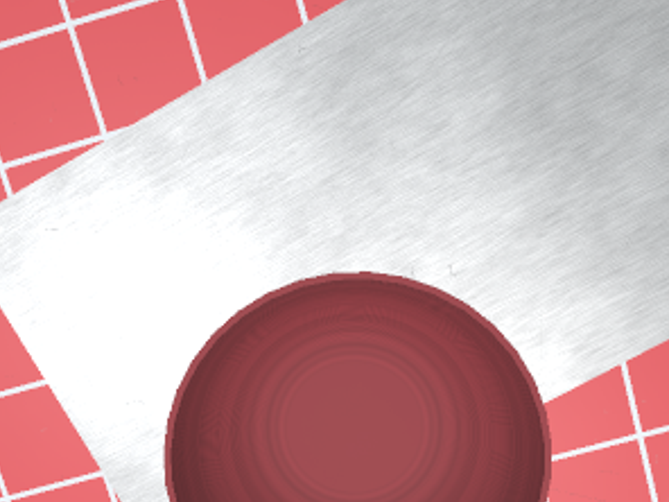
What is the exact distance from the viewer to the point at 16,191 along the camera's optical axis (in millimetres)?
310

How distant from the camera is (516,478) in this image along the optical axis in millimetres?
284

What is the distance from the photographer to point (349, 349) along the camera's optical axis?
1.015 ft

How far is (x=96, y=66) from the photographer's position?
1.007ft

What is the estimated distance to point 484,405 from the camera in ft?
0.974

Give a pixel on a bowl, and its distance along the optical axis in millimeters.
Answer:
(358, 457), 314 millimeters

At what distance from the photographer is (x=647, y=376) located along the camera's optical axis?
0.315 metres

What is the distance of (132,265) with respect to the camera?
312 millimetres

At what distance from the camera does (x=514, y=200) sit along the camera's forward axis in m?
0.310

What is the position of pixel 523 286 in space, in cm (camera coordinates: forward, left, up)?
(31.2, -9.0, -1.8)
